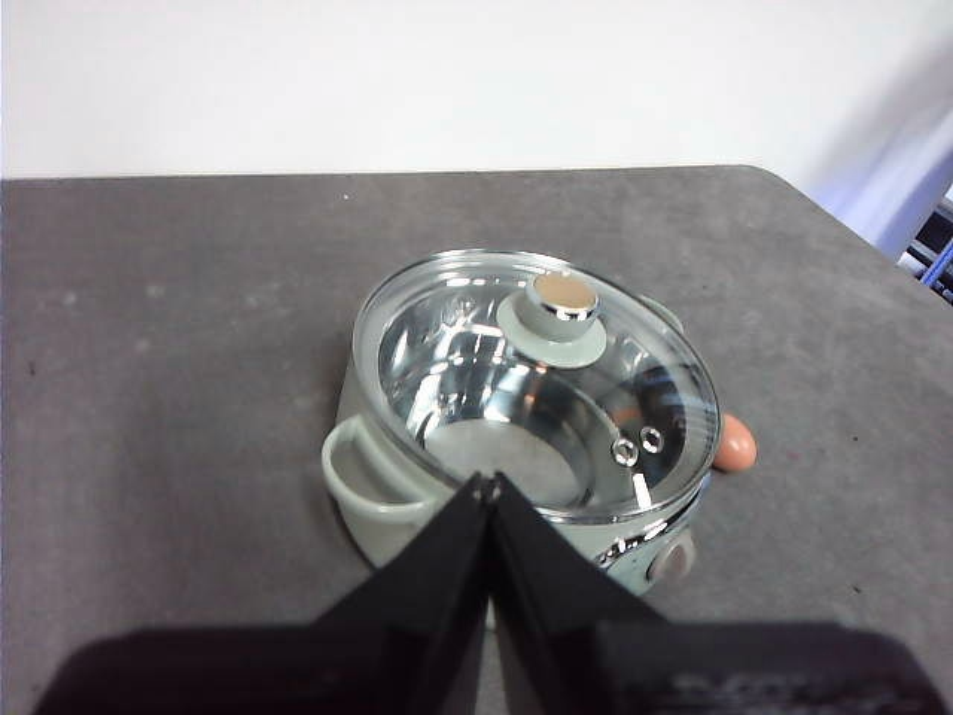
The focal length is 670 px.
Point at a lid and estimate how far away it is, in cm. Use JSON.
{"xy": [487, 376], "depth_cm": 52.8}
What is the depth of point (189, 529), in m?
0.443
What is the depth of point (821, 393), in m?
0.712
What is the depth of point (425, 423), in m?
0.517
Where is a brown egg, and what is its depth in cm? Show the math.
Position in the image: (736, 455)
Edges: (732, 471), (742, 423)
Size in pixels = √((742 − 732)² + (471 − 423)²) = 49 px
Physical size ≈ 4.2 cm
Distance from the camera = focal length × physical size / size in pixels = 670 × 4.2 / 49 = 57.4 cm
